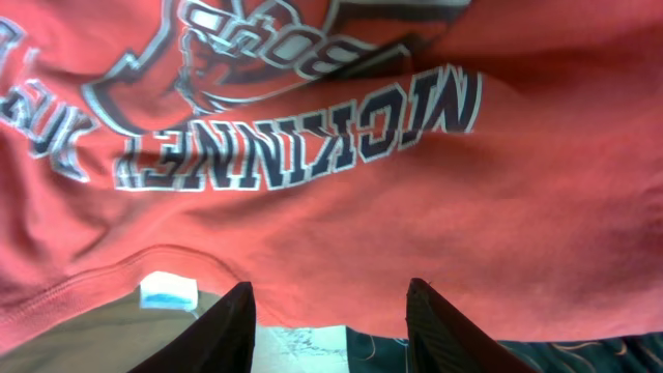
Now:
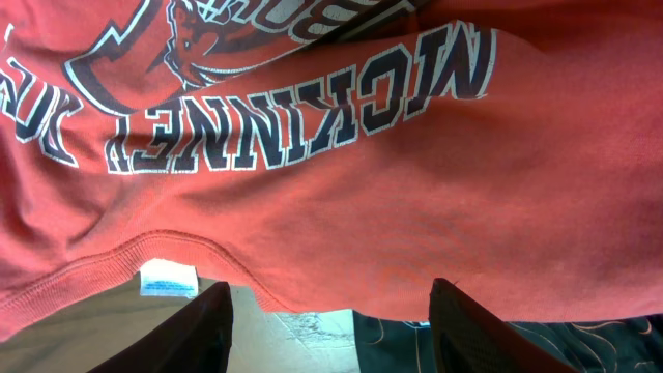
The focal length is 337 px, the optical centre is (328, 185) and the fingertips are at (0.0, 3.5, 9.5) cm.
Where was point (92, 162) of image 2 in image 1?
[102, 178]
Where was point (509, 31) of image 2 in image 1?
[493, 76]
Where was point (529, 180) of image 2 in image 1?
[512, 209]
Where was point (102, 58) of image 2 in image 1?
[118, 83]
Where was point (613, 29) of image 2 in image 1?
[584, 78]
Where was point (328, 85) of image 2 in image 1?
[330, 116]
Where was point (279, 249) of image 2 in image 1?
[278, 266]
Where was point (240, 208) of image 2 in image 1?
[243, 226]
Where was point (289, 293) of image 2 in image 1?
[286, 309]
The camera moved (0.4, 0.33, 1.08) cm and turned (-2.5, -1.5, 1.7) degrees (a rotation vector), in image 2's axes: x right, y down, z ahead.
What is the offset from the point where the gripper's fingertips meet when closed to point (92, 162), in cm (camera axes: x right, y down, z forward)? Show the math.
Same point in image 1: (102, 178)
Lens distortion: small
Corrected for the turn = (102, 178) rotated by (2.5, 1.5, -1.7) degrees = (114, 170)
Shift in x = 114 - 92 = 22 px
Pixels from centre = 114 - 328 = -214 px
Depth = (focal length × move right - pixels from centre × move ahead) / shift = (337 × 0.4 - (-214) × 1.08) / 22 = (134.8 - (-231.12)) / 22 = 365.92 / 22 = 16.6 cm
Right of the camera = (x - centre x) × depth / focal length = (92 - 328) × 16.6 / 337 = -11.6 cm
Down from the camera = (y - centre y) × depth / focal length = (162 - 185) × 16.6 / 337 = -1.1 cm
From the fingertips = (right, down, depth) - fingertips = (-11.6, -1.1, 16.6) - (0.0, 3.5, 9.5) = (-11.6, -4.6, 7.1) cm
Between the fingers? no
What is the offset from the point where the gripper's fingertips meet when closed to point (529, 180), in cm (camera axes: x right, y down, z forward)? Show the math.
Same point in image 1: (512, 209)
Lens distortion: small
Corrected for the turn = (512, 209) rotated by (2.5, 1.5, -1.7) degrees = (524, 189)
Shift in y = 189 - 180 = 9 px, too small to triangulate
Estimated depth ≈ 16.1 cm
Right of the camera = (x - centre x) × depth / focal length = (529 - 328) × 16.1 / 337 = 9.6 cm
Down from the camera = (y - centre y) × depth / focal length = (180 - 185) × 16.1 / 337 = -0.2 cm
From the fingertips = (right, down, depth) - fingertips = (9.6, -0.2, 16.1) - (0.0, 3.5, 9.5) = (9.6, -3.7, 6.6) cm
Between the fingers? no
